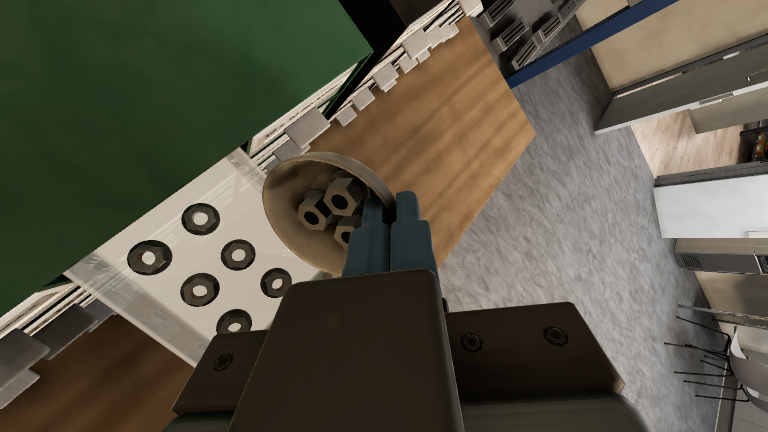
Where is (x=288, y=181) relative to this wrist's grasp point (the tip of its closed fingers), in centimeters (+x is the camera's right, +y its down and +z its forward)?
(-6.3, -2.0, 1.2)

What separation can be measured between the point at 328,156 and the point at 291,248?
76 millimetres

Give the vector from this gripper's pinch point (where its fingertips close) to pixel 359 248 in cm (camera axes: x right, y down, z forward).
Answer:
(-1.6, 1.4, -4.3)

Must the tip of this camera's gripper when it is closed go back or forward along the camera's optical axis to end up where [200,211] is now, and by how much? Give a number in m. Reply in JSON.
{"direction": "forward", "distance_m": 0.057}

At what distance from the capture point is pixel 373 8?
0.854ft

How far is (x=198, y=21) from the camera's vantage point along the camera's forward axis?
175 millimetres

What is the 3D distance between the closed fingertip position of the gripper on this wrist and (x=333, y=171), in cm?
4.4

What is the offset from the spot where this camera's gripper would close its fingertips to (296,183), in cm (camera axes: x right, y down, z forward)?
(-5.9, -1.9, 1.6)

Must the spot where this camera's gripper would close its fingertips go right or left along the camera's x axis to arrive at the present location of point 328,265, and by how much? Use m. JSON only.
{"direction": "left", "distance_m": 0.043}

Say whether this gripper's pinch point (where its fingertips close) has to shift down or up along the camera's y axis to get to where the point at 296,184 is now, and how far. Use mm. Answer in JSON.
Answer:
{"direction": "up", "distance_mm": 19}

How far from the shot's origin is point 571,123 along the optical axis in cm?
261.8

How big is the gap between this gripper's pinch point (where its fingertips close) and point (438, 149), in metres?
0.535

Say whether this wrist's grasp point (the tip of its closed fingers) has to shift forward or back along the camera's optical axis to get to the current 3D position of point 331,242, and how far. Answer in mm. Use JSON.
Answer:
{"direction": "forward", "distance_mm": 37}

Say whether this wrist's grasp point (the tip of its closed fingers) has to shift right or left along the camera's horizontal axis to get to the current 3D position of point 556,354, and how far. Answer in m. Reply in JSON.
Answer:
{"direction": "right", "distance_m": 0.030}

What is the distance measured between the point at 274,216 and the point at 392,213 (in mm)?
79

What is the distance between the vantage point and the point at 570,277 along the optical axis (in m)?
2.441

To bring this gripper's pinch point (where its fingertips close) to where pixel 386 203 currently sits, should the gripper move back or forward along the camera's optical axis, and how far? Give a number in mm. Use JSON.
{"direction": "back", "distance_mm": 19}

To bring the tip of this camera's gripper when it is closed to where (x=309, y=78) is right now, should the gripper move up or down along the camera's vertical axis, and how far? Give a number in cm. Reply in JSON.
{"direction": "up", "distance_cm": 9.9}

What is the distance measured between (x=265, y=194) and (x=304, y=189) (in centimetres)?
2.5

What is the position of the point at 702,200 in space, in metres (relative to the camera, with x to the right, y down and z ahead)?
(3.405, -0.166, 3.033)
